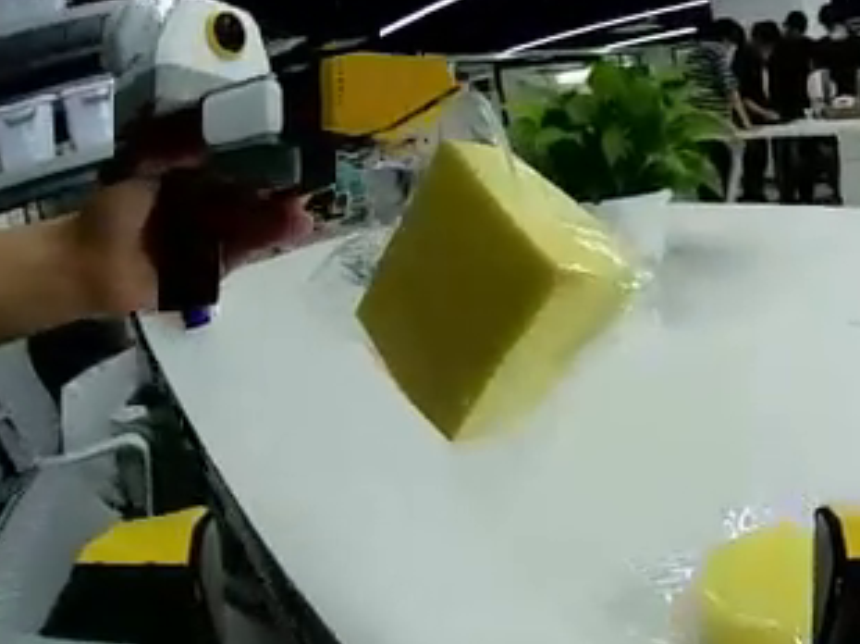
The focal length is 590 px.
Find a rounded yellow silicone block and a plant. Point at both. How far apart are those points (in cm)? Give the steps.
Rounded yellow silicone block: pixel (755, 575), depth ~ 24.3 cm
Plant: pixel (628, 134), depth ~ 79.9 cm
Offset across the image ~ 33.7 cm
Depth offset = 79.9 - 24.3 = 55.6 cm
Distance = sqrt(offset across the image**2 + depth offset**2) = sqrt(33.7**2 + 55.6**2) = 65.0 cm
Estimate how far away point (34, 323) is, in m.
0.223
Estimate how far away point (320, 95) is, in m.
0.191
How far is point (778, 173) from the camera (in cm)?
379.7
